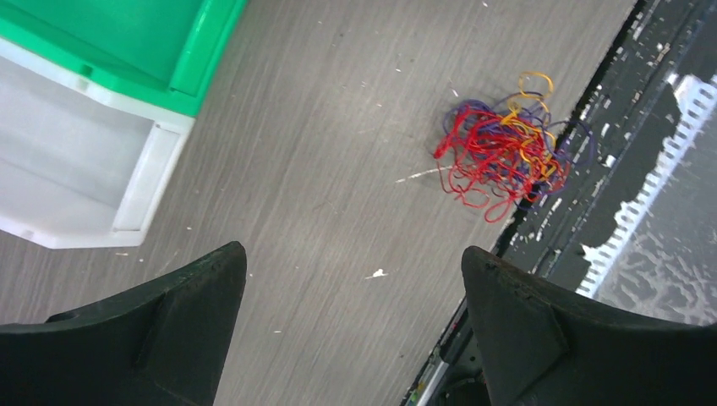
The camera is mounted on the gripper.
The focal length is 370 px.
the spot at [491, 353] camera range (inches): 4.5
the spot at [239, 61] camera range (inches): 12.1
the spot at [429, 133] camera range (inches): 13.6
the spot at [65, 279] camera range (inches): 13.4
the spot at [361, 91] camera range (inches): 12.9
the spot at [464, 170] camera range (inches): 14.1
